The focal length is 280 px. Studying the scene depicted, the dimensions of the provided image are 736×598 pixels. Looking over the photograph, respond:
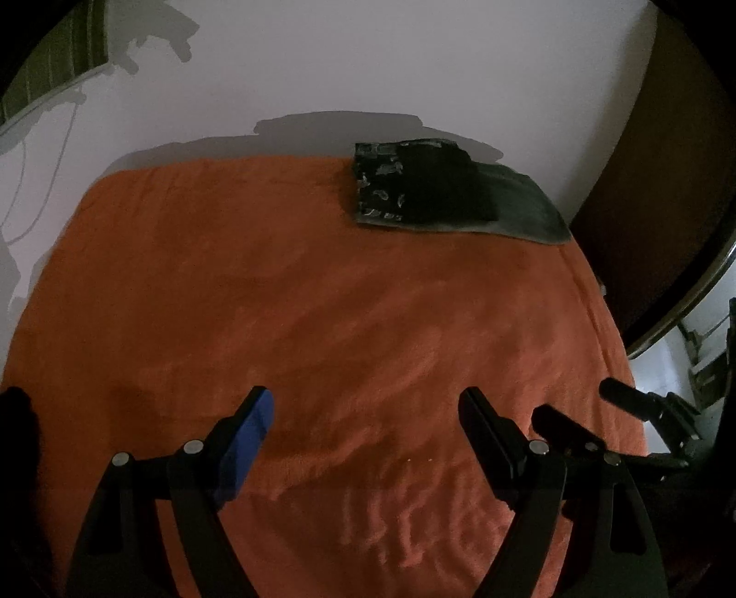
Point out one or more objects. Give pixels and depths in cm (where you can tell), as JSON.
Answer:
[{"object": "white wall", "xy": [368, 60]}, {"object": "dark brown door", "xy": [653, 175]}, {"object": "bed", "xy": [193, 285], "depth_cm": 36.5}, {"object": "clothes", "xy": [414, 186], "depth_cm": 50.1}, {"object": "orange blanket", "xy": [322, 322], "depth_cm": 37.2}]

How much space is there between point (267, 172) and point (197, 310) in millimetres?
347

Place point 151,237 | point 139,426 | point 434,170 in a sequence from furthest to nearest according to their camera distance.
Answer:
point 434,170 > point 151,237 > point 139,426

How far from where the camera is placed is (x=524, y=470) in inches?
2.58

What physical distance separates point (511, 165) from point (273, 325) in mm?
926

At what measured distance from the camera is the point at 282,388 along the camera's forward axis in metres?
0.32

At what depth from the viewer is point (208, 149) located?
2.084 feet

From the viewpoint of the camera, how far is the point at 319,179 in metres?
0.53

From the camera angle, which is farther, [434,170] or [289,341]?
[434,170]

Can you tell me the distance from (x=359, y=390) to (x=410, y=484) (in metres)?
0.13

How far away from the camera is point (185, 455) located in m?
0.07

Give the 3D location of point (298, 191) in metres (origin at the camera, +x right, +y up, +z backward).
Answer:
(-0.137, 0.237, -0.504)

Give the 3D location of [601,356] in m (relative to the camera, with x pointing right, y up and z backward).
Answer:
(0.484, -0.090, -0.434)

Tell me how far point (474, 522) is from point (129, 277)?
2.029 ft

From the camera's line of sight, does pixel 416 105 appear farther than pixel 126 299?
Yes

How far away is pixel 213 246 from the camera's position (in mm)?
406

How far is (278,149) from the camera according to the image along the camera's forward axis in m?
0.69

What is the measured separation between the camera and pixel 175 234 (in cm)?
40.2
